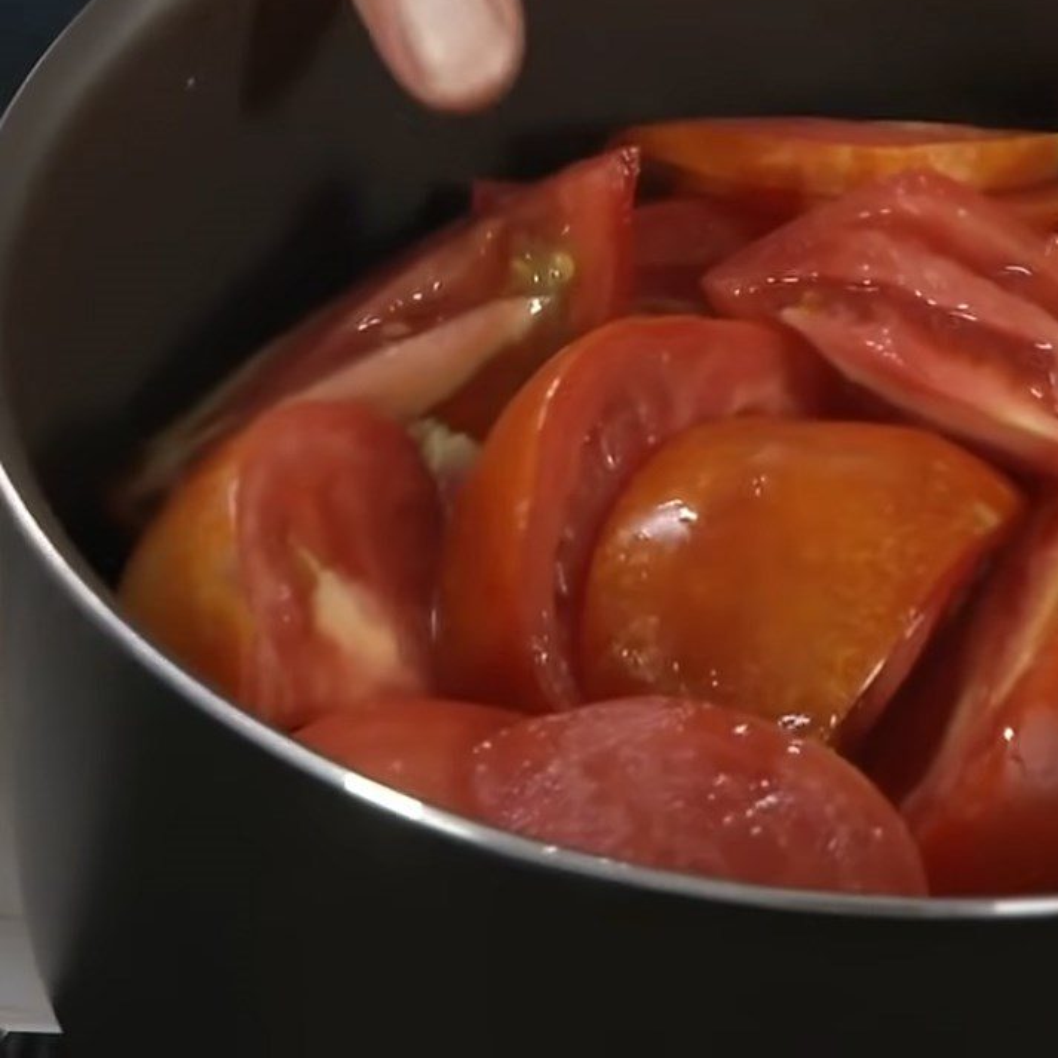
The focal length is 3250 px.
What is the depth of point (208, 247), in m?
0.395
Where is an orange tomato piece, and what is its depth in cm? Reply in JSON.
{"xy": [843, 155], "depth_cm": 41.3}
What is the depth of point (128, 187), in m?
0.373
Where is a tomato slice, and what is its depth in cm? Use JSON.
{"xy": [431, 293], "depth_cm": 40.3}
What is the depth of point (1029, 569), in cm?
35.7
